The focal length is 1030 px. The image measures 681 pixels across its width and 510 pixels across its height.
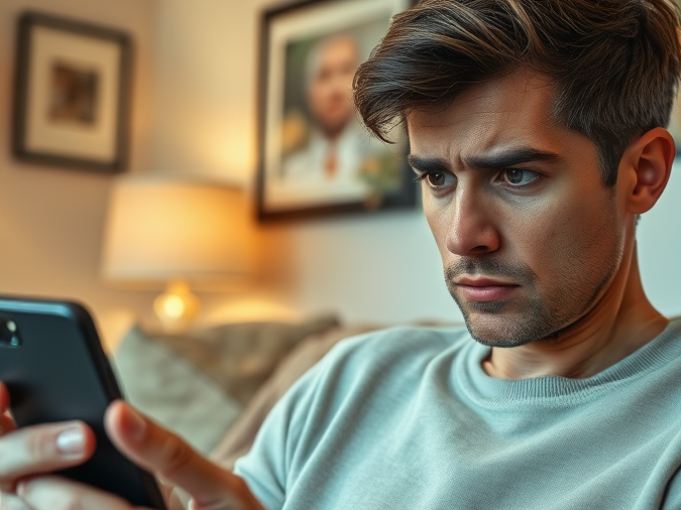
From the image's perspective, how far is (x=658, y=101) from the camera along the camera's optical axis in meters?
1.08

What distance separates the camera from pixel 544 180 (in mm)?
986

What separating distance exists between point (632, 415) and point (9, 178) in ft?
9.83

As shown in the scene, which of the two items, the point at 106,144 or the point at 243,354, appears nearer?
the point at 243,354

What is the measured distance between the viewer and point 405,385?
1131 millimetres

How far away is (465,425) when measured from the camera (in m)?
1.02

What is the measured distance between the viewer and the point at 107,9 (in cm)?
382

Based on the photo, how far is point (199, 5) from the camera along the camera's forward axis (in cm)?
373

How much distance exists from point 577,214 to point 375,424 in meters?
0.31

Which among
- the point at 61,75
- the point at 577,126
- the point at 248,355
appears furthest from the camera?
the point at 61,75

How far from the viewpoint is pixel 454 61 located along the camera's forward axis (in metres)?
0.98

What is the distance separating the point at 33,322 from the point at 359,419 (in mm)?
506

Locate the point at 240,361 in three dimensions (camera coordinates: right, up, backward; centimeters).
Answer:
(-20, -21, -205)

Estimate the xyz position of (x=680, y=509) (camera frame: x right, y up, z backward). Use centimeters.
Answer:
(28, -21, -82)

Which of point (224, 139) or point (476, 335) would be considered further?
point (224, 139)

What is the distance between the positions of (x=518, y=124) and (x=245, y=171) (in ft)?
8.50

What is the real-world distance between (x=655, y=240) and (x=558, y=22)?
3.50 ft

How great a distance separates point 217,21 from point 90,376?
316cm

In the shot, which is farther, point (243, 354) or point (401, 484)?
point (243, 354)

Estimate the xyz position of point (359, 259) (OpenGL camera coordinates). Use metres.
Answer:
(0.06, -0.01, -3.00)

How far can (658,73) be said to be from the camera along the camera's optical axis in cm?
107

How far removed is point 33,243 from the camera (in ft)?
11.8

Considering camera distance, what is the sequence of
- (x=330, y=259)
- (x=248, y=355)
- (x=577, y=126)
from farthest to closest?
(x=330, y=259) > (x=248, y=355) > (x=577, y=126)
